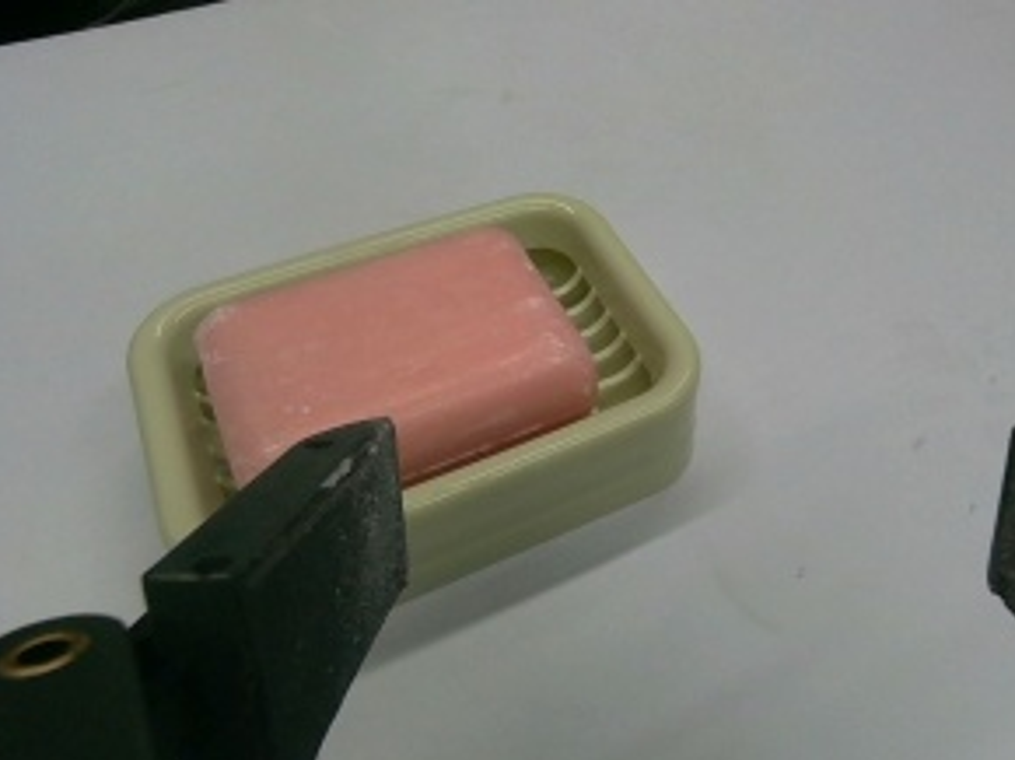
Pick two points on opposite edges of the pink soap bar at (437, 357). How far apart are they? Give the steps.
True size ≈ 7.5 cm
Endpoints: (217, 424), (569, 318)
Size in the image = √((569 − 217)² + (424 − 318)²) = 368 px
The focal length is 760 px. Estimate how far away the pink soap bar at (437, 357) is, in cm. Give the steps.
Depth = focal length × true size ÷ size in the image = 760 × 7.5 ÷ 368 = 15.5 cm
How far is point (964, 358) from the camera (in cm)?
22.7
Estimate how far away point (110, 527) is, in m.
0.181
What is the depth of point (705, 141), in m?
0.284
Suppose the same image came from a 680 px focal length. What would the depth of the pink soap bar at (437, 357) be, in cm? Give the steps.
Depth = focal length × true size ÷ size in the image = 680 × 7.5 ÷ 368 = 13.9 cm
